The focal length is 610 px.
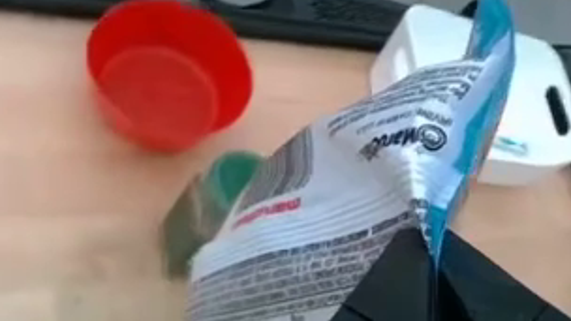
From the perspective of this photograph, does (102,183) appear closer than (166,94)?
Yes

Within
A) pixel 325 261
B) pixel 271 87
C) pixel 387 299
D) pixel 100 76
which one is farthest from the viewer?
pixel 271 87

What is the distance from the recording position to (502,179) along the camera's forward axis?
22.76 inches

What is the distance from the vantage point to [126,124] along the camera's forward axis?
16.73 inches

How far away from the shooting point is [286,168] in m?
0.141

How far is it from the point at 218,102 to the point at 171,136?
0.243 feet

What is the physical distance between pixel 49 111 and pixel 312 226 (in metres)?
0.367

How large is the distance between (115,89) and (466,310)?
0.433 meters

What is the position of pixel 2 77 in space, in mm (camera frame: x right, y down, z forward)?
(-194, -58, 445)

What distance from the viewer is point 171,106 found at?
48.7 cm

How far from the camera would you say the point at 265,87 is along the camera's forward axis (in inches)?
21.09

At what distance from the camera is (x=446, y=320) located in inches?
3.27

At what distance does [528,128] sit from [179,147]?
369 millimetres

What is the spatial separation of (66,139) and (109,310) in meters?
0.123

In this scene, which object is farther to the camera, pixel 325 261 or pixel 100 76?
pixel 100 76

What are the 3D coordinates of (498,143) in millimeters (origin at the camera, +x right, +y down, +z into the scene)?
(220, -17, 607)

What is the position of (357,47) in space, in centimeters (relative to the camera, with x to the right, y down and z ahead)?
(7.3, -11.2, 59.8)

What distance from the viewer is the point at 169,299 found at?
1.379 feet

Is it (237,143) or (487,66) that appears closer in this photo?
(487,66)

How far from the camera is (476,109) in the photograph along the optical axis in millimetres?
114

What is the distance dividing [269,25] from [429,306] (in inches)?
19.42

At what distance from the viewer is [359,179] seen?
11.9 centimetres

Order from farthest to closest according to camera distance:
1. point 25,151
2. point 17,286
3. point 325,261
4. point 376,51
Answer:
point 376,51
point 25,151
point 17,286
point 325,261
